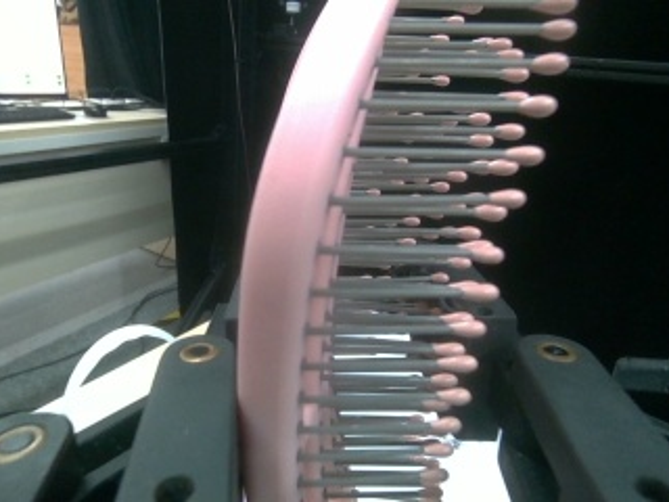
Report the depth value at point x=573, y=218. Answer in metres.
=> 1.09 m
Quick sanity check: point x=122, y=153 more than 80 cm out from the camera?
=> Yes
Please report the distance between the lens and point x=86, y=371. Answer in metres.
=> 0.25 m
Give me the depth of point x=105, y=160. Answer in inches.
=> 43 in
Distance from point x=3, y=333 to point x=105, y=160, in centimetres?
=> 82 cm
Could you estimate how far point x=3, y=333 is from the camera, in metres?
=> 1.44 m
